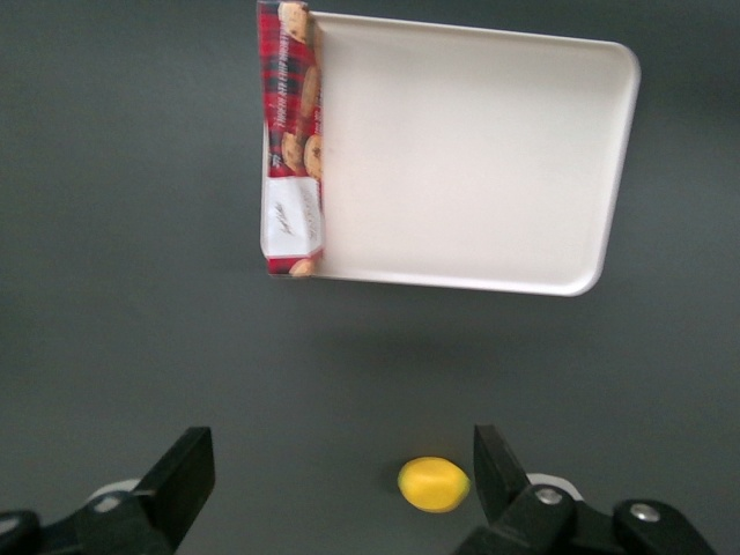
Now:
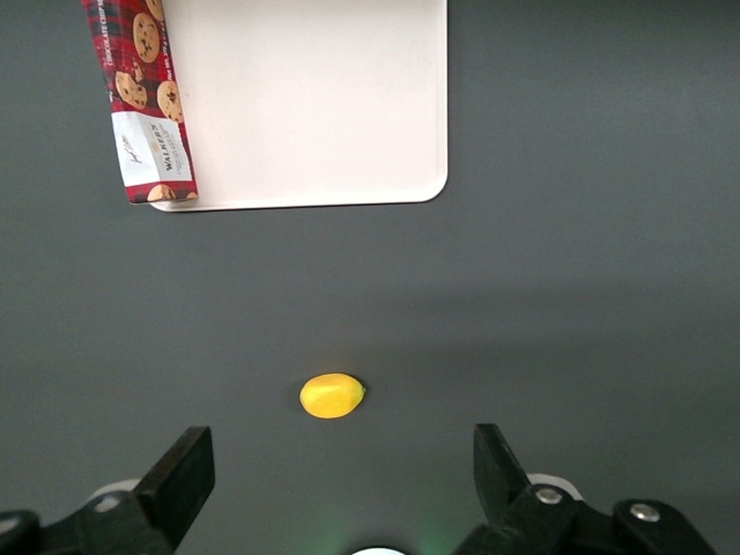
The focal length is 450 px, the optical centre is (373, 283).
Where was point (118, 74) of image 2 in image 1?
[285, 135]
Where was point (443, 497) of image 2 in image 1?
out of view
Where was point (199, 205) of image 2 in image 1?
[323, 271]
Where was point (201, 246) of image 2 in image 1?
[317, 314]
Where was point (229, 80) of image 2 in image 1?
[382, 142]
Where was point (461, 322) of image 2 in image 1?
[579, 419]
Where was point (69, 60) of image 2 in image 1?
[206, 97]
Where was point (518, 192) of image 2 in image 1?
[665, 297]
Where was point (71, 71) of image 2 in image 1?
[205, 109]
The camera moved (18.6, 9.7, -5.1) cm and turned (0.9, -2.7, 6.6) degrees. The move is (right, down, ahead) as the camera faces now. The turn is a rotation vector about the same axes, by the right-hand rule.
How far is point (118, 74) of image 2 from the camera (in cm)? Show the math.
Match in image 1: (285, 135)
Lens distortion: small
Corrected for the turn = (285, 135) rotated by (-0.9, 2.7, -6.6) degrees = (291, 154)
Parallax in x = 291 − 118 = 173 px
Pixels from centre = 291 − 373 = -82 px
Depth = (focal length × move right − pixels from centre × move ahead) / parallax = (450 × 18.6 − (-82) × (-5.1)) / 173 = (8370 − 418.2) / 173 = 7951.8 / 173 = 46.0 cm
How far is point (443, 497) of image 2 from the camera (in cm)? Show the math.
Match in image 1: out of view, so can't triangulate
Depth by eye ≈ 65.9 cm
